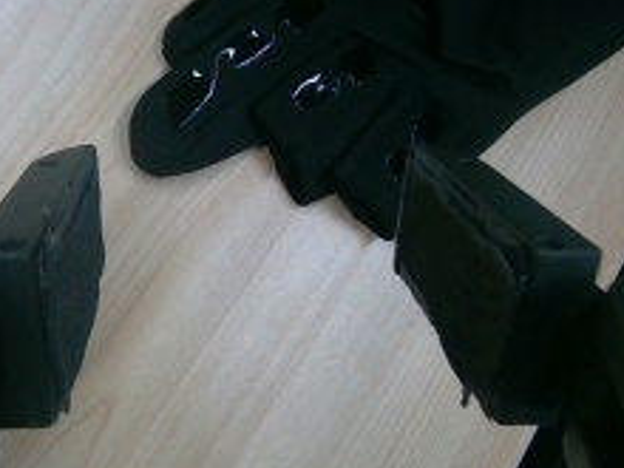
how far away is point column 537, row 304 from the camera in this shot 8.1cm from the camera.
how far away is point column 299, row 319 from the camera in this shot 19.7cm from the camera.
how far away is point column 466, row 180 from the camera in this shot 9.8cm from the camera.
